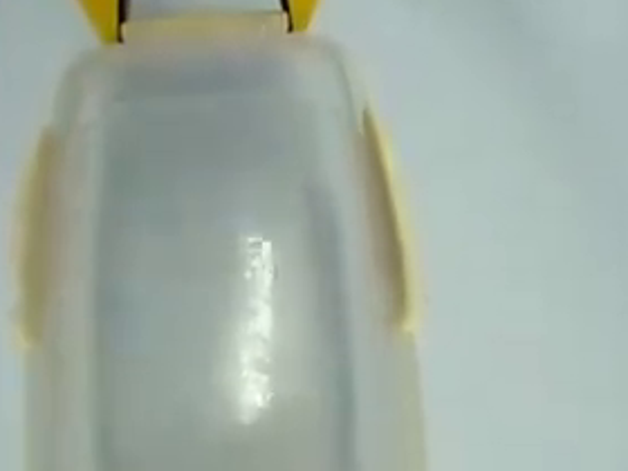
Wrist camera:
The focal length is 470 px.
1. Can you tell if the surface at (512,371) is more than 400 mm away from the camera? (yes/no)
No.
2. From where this photo was taken, how far away is the surface at (476,198)? Tell me briefly.
That's 251 mm.
3. What's the range from the camera to the surface at (19,187)? Tell me briefly.
I'd estimate 215 mm.
4. Tell me how far into the scene the surface at (604,263) sits, measured from the camera. Tell me briefly.
About 251 mm.
